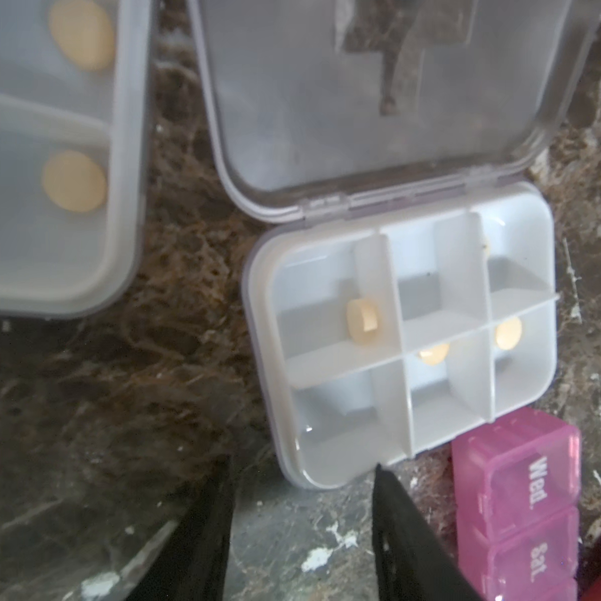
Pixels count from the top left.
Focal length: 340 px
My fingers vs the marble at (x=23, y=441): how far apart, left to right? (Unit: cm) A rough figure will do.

Left by 7 centimetres.

